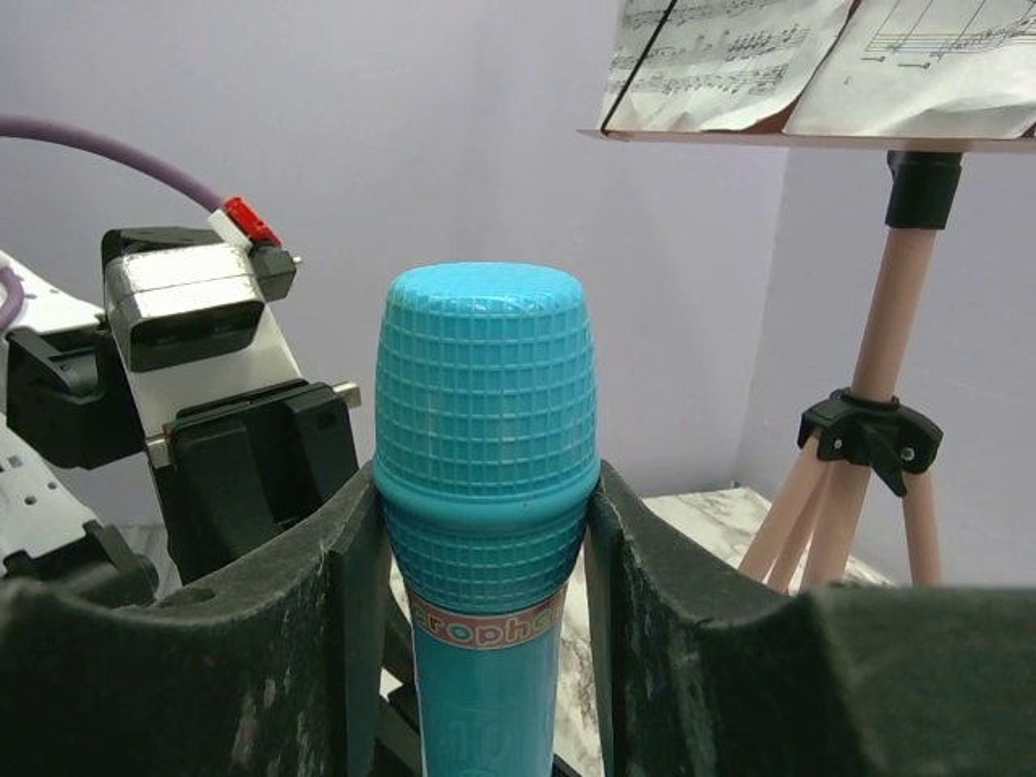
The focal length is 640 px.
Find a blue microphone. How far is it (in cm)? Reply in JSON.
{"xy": [488, 462], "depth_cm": 10.5}
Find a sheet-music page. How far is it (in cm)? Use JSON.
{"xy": [729, 63], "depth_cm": 29.9}
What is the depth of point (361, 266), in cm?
69.7
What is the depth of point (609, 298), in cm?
81.3
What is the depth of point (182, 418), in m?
0.223
